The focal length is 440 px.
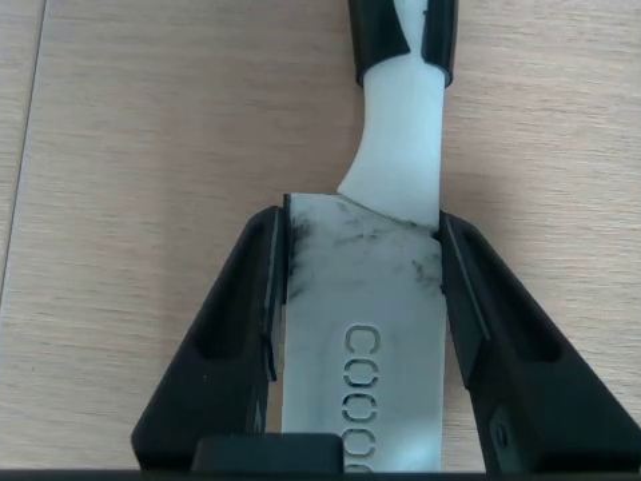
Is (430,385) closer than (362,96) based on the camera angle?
Yes

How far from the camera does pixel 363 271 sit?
0.12 meters

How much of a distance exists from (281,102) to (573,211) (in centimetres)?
11.3

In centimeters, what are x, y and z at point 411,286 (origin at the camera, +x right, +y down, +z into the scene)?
(2.5, 1.2, 11.8)

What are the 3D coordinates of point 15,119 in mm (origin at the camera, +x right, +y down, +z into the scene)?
(-107, -42, 154)

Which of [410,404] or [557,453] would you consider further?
[410,404]

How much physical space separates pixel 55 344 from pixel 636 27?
0.782 ft

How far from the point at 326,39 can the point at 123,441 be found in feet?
0.51

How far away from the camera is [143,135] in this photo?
0.15 m

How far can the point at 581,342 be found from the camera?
0.15 metres

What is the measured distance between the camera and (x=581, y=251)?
15.4 centimetres

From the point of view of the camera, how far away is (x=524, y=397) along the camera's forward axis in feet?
0.25

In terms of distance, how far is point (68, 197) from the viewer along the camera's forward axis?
152 millimetres

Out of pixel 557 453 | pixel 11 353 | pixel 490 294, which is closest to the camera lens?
pixel 557 453

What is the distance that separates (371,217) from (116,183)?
0.09 metres

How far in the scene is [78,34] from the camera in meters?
0.16

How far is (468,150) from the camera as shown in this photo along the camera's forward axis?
15.7 centimetres

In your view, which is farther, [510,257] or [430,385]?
[510,257]

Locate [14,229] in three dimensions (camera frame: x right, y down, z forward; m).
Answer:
(-0.104, -0.004, 0.150)

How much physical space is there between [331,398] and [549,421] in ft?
0.19

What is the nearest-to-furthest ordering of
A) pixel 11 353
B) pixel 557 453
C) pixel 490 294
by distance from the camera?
1. pixel 557 453
2. pixel 490 294
3. pixel 11 353

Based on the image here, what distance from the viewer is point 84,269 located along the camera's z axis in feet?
0.49

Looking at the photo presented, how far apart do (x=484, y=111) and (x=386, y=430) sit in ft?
0.38
